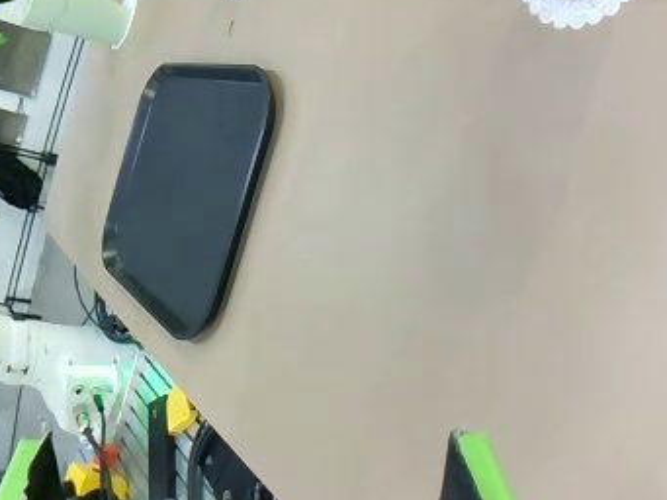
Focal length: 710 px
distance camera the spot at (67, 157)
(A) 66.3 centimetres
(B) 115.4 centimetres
B
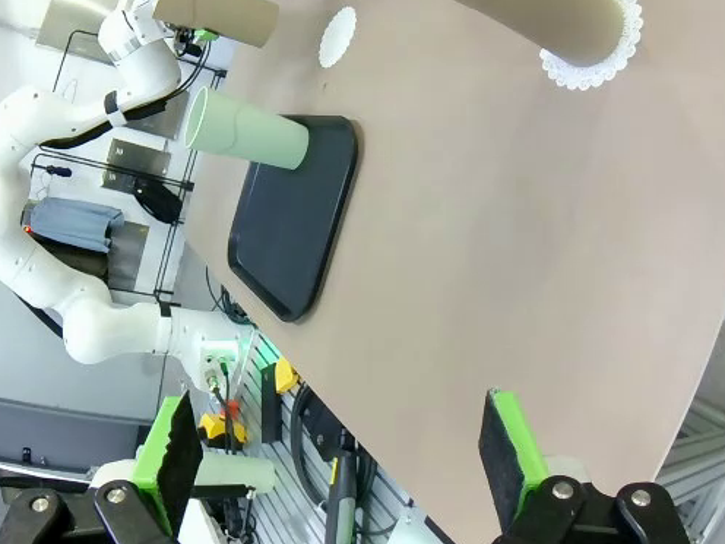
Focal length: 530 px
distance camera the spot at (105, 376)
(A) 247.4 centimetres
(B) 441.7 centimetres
B
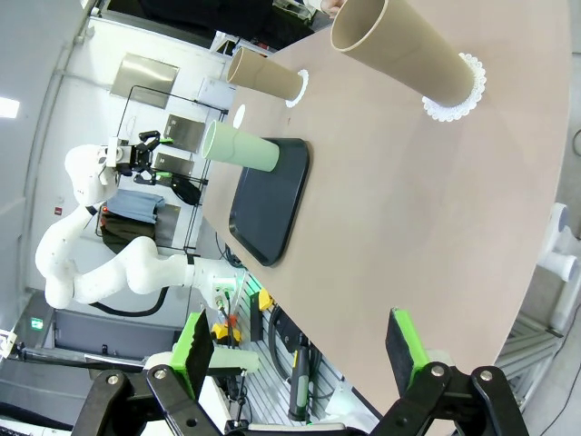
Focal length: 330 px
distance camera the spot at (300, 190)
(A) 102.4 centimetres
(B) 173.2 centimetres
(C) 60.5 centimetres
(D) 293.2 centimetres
C
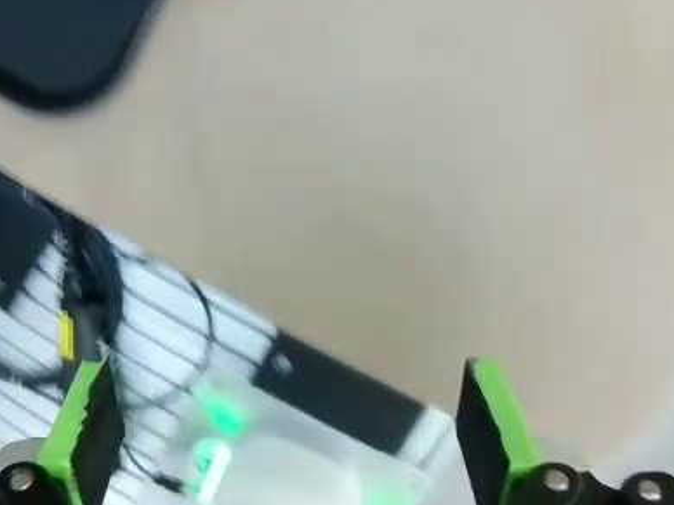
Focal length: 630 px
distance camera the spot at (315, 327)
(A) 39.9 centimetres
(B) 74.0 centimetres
A
